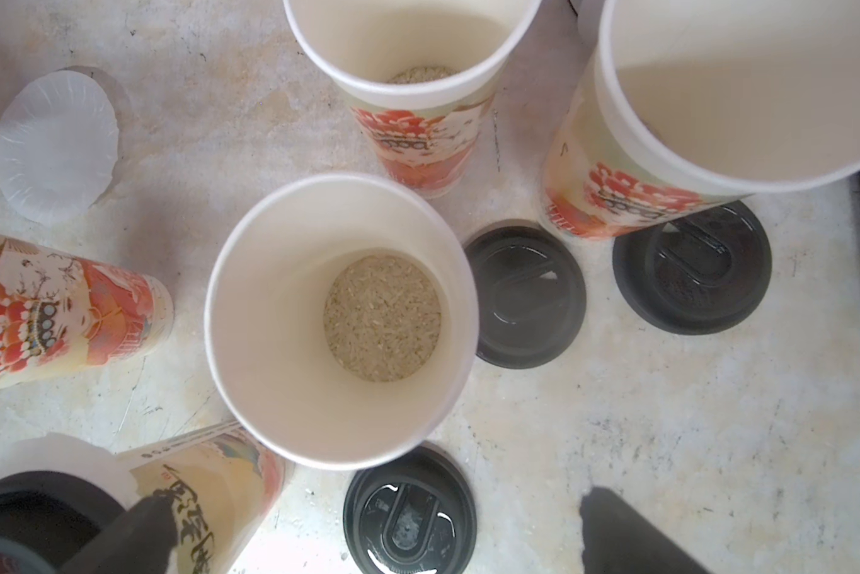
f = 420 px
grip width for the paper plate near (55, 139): 0.12 m
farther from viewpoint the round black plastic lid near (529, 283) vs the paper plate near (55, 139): The paper plate
